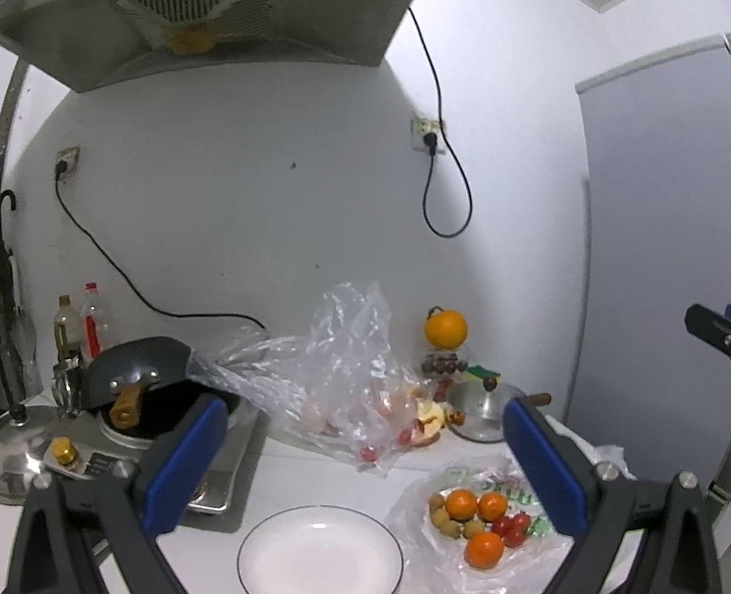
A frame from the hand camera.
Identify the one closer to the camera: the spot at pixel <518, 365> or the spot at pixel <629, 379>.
spot at pixel <629, 379>
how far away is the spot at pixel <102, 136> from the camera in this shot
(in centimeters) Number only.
60.7
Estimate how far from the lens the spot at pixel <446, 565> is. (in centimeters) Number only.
26.2
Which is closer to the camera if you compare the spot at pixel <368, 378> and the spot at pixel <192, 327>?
spot at pixel <368, 378>
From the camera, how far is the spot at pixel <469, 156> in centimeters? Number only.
79.6
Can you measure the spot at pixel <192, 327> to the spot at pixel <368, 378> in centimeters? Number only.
47.0
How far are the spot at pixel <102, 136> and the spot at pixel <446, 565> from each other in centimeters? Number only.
113.4
